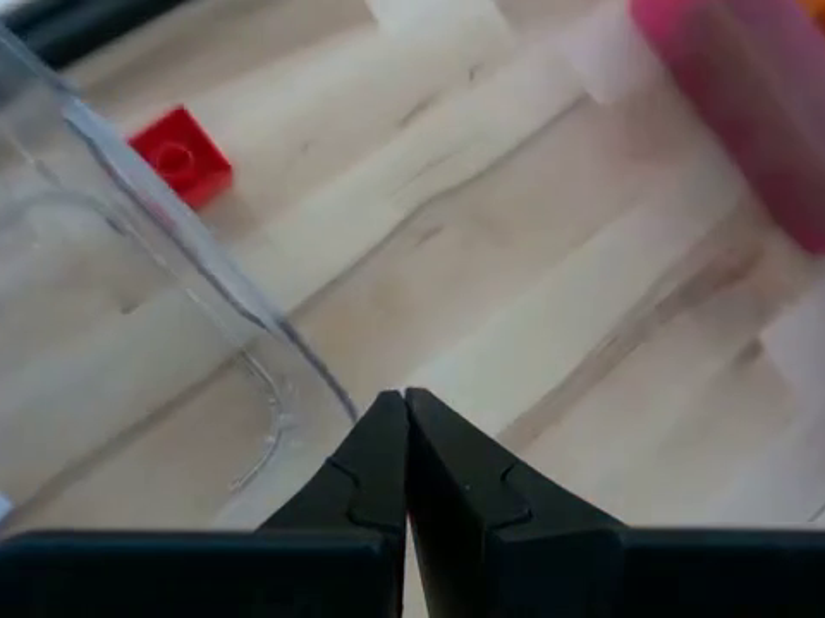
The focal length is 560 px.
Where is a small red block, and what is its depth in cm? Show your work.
Pixel: (174, 145)
Endpoints: (155, 124), (220, 192)
Size in pixels = √((220 - 155)² + (192 - 124)²) = 94 px
Actual size ≈ 3.4 cm
Depth = focal length · actual size / size in pixels = 560 · 3.4 / 94 = 20.3 cm
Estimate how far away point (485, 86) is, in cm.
25.5
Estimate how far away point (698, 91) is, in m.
0.266
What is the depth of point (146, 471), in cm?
21.8
